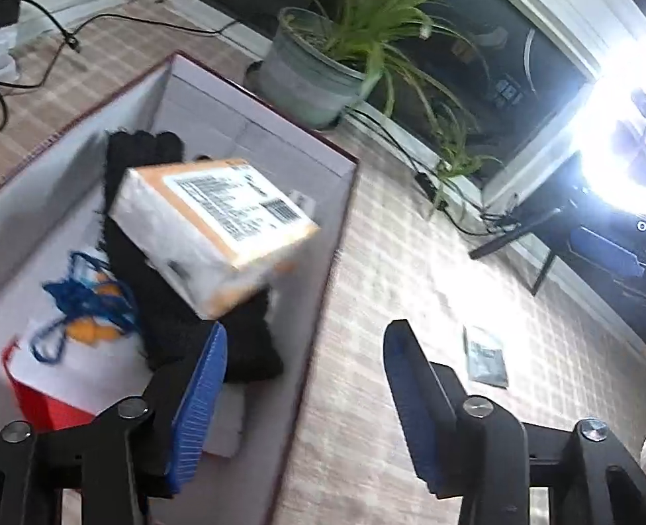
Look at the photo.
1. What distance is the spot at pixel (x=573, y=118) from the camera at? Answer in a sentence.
The range from the camera to the spot at pixel (x=573, y=118) is 0.538 m.
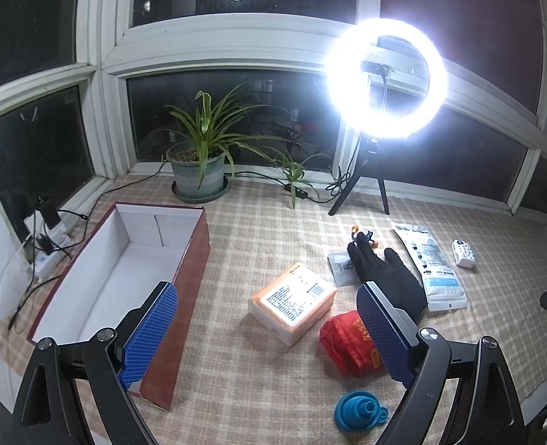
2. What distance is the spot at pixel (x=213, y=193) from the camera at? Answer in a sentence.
The range from the camera to the spot at pixel (x=213, y=193) is 0.588 m.
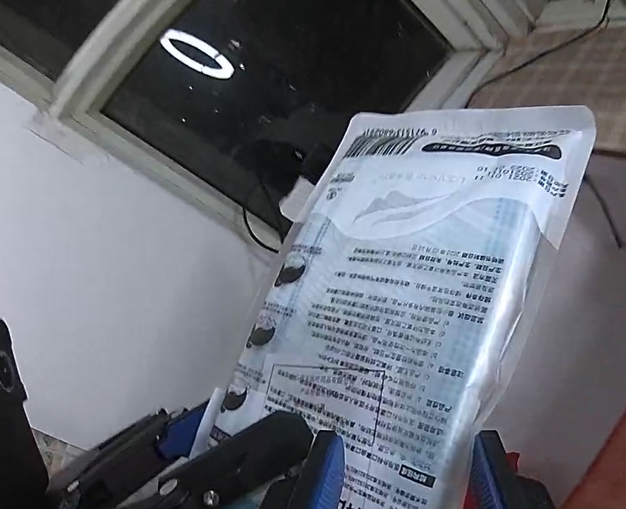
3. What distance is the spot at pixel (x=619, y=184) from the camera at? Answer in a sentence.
The range from the camera to the spot at pixel (x=619, y=184) is 0.192 m.
